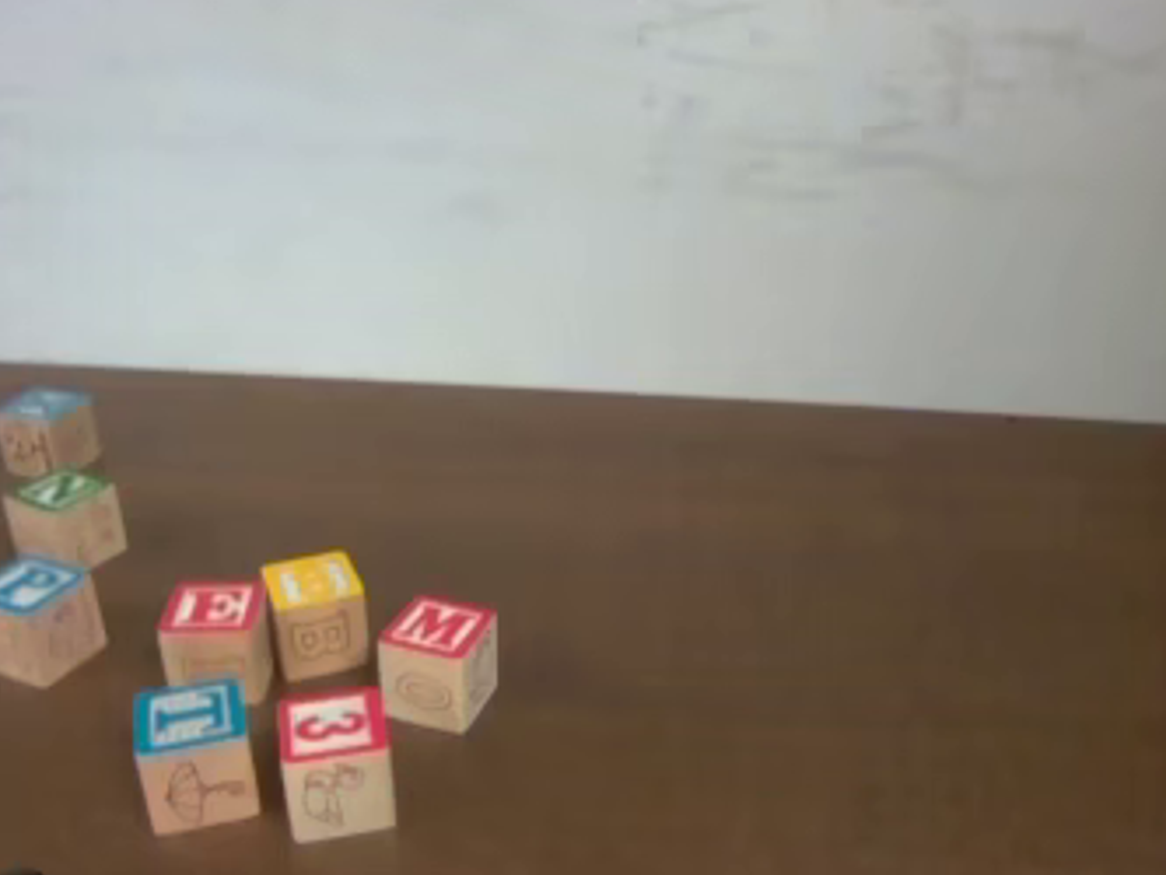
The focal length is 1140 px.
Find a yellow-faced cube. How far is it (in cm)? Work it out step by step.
Location: (313, 582)
Edge pixels: (276, 623), (362, 606)
Span in pixels = sqrt((362 - 276)^2 + (623 - 606)^2) = 88 px
Real span: about 2.9 cm
Distance from the camera = focal length * real span / span in pixels = 1140 * 2.9 / 88 = 37.6 cm
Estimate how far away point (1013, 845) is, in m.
0.34
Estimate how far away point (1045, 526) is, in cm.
51.8
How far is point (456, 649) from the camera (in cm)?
36.3
